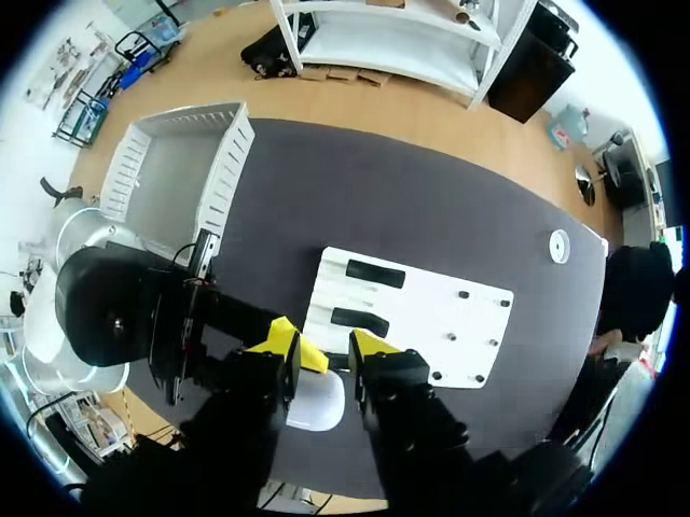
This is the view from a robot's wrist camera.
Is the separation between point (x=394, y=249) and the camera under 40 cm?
yes
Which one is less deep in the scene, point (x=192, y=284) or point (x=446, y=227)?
point (x=192, y=284)
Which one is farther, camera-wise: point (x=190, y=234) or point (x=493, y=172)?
point (x=190, y=234)
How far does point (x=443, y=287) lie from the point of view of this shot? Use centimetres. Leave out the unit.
27.6
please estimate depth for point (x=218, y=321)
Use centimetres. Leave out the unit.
12.0
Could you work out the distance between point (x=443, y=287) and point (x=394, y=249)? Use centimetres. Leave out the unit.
8.6
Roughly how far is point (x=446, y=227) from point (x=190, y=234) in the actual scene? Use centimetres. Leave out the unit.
40.2
